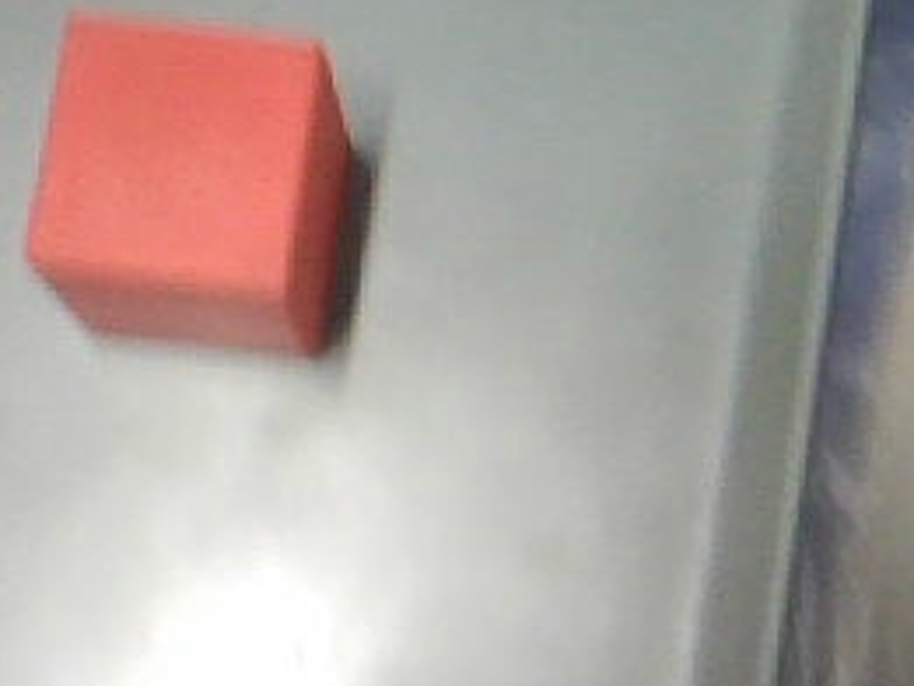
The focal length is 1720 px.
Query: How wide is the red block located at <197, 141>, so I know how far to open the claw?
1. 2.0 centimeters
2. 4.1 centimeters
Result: 2
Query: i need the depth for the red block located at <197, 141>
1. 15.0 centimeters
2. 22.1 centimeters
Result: 2
